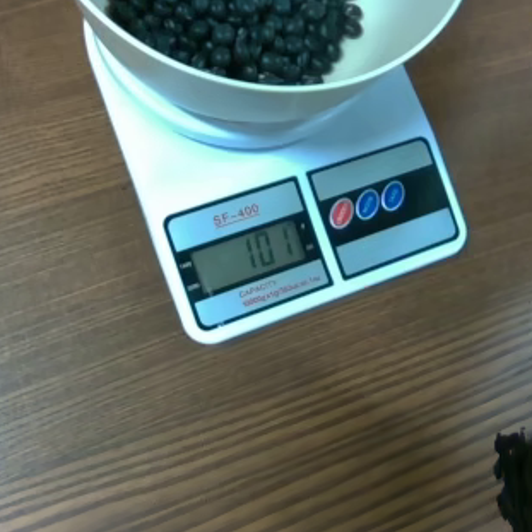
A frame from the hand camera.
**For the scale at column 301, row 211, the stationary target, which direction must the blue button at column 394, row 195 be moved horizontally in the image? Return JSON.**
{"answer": "left"}

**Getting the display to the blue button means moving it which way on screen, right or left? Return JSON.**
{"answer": "right"}

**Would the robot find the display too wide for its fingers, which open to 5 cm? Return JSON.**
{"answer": false}

